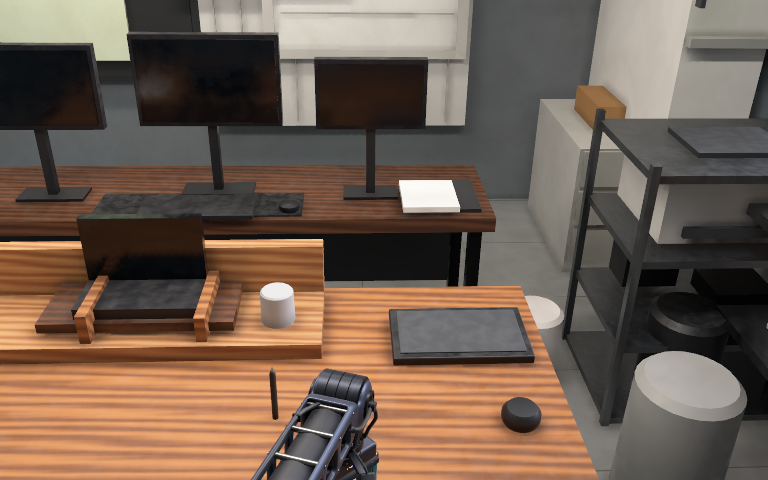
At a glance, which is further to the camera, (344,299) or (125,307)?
(344,299)

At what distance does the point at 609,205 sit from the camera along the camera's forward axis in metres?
2.997

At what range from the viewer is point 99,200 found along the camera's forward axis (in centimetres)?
289.6

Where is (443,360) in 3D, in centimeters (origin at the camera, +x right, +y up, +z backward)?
(16.6, -33.7, -202.9)

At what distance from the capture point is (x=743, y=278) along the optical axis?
3.020 meters

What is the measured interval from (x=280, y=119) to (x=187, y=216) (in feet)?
2.779

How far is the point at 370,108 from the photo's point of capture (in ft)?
9.119

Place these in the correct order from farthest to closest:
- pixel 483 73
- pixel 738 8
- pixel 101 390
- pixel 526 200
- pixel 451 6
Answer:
pixel 526 200
pixel 483 73
pixel 451 6
pixel 738 8
pixel 101 390

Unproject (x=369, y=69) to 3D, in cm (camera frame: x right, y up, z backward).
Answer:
(-5.4, 63.6, -270.9)

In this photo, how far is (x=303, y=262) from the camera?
87.73 inches

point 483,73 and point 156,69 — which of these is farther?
point 483,73

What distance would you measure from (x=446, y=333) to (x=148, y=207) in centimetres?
132.7

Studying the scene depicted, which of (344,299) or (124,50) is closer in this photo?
(344,299)

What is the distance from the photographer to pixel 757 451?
2.805m

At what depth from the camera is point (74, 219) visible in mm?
2744

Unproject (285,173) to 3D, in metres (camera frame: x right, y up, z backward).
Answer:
(-0.430, 0.290, -3.169)

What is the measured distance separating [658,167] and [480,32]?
2.197 m

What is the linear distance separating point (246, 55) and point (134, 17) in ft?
5.718

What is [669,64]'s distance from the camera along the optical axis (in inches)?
130.58

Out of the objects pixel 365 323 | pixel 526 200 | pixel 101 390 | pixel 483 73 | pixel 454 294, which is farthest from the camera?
pixel 526 200

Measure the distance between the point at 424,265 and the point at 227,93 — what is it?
4.056ft

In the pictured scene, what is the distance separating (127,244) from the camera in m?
2.126

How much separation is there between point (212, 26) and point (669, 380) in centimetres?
309.8
